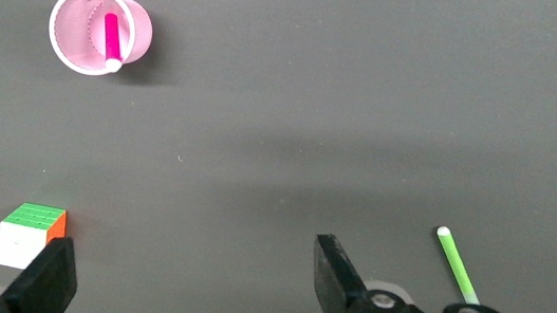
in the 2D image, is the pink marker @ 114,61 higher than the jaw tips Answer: Yep.
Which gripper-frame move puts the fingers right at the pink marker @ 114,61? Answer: 9.7 centimetres left; 8.7 centimetres up; 25.1 centimetres forward.
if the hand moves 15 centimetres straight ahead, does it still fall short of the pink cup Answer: Yep.
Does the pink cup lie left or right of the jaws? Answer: Left.
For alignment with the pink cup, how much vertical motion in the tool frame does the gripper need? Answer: 14.3 centimetres up.
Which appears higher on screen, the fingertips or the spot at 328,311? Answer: The fingertips.
